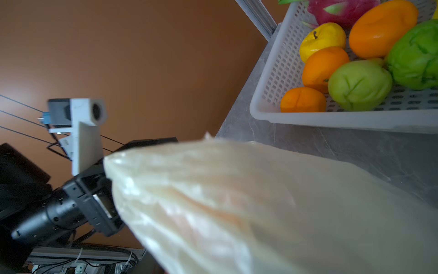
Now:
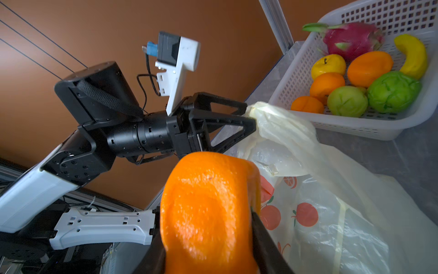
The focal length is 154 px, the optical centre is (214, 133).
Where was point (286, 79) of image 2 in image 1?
[269, 70]
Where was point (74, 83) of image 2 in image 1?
moved
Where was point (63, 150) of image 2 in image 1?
moved
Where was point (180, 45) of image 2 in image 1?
moved
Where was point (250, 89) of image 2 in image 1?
[237, 90]
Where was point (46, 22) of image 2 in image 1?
out of view
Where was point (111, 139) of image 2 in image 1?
moved
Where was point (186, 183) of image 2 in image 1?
moved
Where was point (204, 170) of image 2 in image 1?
moved
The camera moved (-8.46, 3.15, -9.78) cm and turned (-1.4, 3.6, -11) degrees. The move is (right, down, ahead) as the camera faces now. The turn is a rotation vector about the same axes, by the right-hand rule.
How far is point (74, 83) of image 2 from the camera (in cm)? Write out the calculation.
Match in image 1: it moved, so can't triangulate
Estimated depth ≈ 17.2 cm
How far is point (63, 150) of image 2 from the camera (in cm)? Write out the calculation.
Match in image 1: it moved, so can't triangulate
Estimated depth ≈ 20.9 cm
